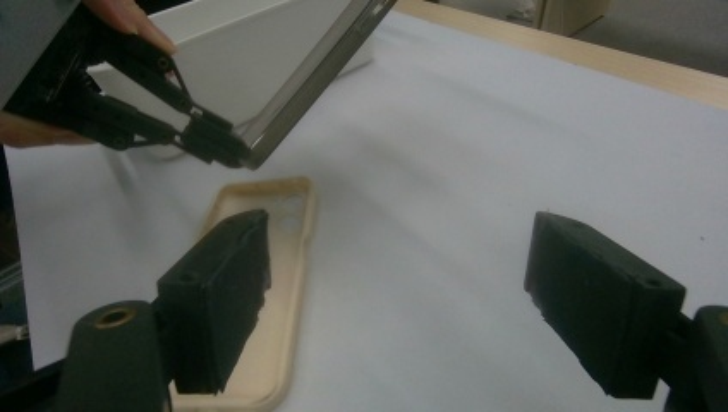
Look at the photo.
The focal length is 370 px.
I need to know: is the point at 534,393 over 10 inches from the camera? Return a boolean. false
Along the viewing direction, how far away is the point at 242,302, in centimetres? The camera sees the point at 242,302 at a depth of 7.7 centimetres.
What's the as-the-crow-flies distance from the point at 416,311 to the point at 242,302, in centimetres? From the point at 416,311 to the point at 242,302 it is 15.6 centimetres.
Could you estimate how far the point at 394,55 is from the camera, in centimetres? The range from the camera to the point at 394,55 is 43.6 centimetres.
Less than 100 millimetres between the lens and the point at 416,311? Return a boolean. false
